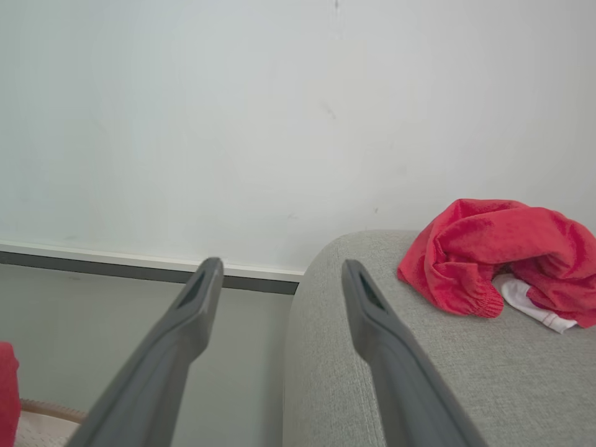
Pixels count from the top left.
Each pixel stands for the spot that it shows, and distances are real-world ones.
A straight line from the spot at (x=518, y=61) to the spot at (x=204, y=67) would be 20.6 inches long.
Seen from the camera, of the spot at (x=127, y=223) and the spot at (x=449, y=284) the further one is the spot at (x=127, y=223).
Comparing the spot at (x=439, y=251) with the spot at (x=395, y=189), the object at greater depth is the spot at (x=395, y=189).
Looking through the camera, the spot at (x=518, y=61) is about 20.3 inches away.
